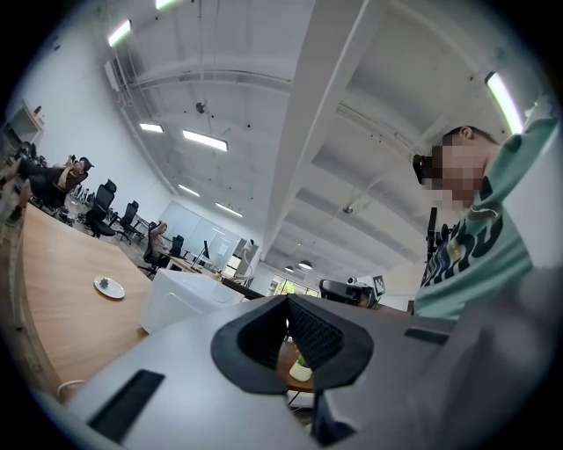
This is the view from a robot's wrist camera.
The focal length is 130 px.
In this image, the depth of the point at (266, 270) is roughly 690 cm.
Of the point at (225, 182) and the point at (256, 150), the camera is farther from the point at (225, 182).
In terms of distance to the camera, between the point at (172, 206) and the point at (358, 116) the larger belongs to the point at (172, 206).
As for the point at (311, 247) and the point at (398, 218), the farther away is the point at (311, 247).
